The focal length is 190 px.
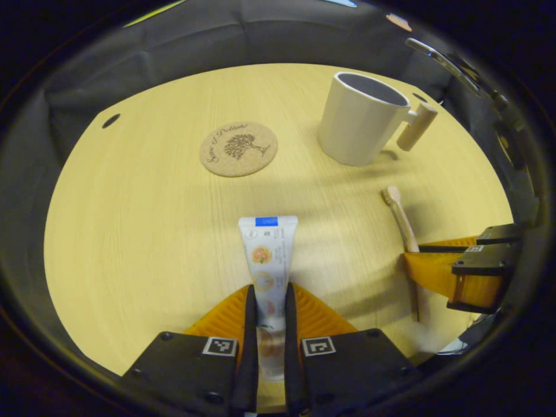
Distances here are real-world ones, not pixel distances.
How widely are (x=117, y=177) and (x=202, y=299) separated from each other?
9.69 inches

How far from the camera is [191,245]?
0.582 ft

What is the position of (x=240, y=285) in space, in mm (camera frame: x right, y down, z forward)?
(-36, 85, 164)

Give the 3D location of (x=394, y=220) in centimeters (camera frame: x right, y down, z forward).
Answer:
(14.6, 1.7, 19.9)

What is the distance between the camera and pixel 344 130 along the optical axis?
0.179 meters

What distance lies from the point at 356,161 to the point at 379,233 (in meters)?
0.106

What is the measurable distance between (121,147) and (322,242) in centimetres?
38.3

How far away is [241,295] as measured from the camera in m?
0.122

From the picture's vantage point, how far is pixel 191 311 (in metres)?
0.146

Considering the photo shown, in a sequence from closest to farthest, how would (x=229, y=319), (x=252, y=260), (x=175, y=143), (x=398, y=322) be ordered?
1. (x=229, y=319)
2. (x=252, y=260)
3. (x=398, y=322)
4. (x=175, y=143)

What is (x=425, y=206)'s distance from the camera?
0.210m

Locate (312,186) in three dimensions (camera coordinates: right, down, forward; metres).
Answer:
(0.041, -0.030, 0.215)

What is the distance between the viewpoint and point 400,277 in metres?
0.170

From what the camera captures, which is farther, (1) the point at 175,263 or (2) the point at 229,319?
(1) the point at 175,263

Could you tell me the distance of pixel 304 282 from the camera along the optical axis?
168mm

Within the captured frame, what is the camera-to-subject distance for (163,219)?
18.7 cm

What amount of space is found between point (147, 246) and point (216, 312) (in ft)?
0.453

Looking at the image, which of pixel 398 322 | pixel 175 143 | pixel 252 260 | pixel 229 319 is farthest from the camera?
pixel 175 143

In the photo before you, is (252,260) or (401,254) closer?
(252,260)

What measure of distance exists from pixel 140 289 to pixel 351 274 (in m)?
0.237

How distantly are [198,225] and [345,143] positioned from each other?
0.197m

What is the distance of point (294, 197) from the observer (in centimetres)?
20.7
